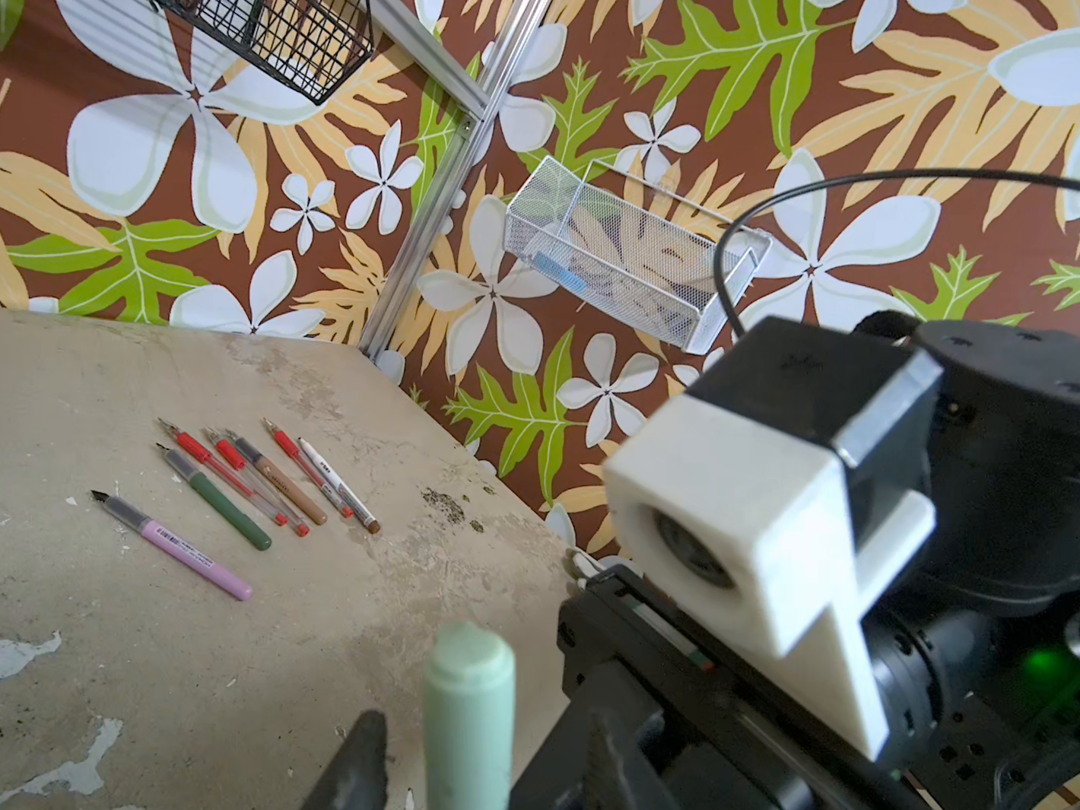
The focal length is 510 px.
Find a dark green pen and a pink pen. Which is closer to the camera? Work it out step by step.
Dark green pen: at (182, 464), depth ≈ 40.3 cm
Pink pen: at (116, 505), depth ≈ 34.1 cm
Compare the depths: 34.1 < 40.3
Answer: pink pen
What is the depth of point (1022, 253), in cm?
49.6
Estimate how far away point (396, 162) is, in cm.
72.2
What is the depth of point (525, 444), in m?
0.789
